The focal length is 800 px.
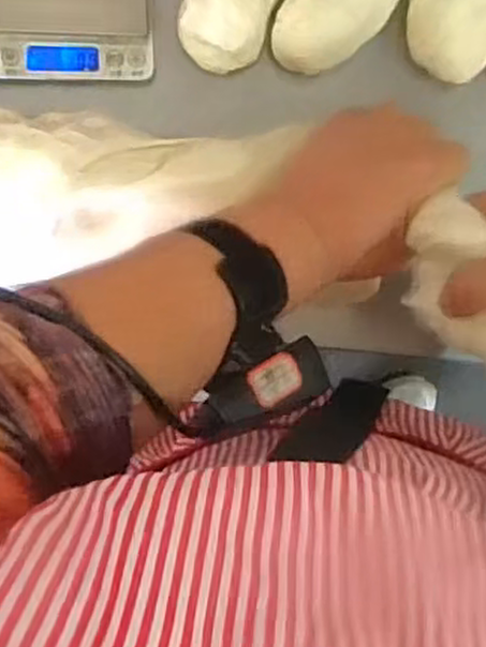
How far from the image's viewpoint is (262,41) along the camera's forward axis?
48.7 cm

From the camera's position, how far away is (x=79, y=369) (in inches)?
12.42

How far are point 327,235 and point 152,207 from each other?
0.369 feet

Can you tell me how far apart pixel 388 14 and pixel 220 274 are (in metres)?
0.22

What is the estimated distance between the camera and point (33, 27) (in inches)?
19.12

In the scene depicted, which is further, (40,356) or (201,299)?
(201,299)

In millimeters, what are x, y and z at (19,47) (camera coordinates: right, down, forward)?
(-130, -160, 485)

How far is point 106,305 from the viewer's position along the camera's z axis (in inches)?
13.47

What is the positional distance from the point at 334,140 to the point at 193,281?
0.12m

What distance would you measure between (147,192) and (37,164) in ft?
0.20

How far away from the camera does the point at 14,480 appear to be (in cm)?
28.8

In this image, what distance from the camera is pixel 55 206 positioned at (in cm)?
45.9

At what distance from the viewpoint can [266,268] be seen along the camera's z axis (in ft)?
1.28

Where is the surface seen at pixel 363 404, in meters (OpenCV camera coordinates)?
(0.076, 0.052, 0.503)

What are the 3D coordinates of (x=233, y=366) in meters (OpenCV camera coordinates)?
(-0.005, 0.022, 0.389)

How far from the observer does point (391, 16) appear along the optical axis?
1.641ft

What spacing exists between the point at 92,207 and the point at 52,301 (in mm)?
137

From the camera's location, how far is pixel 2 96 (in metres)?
0.49

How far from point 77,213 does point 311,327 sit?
0.24 m
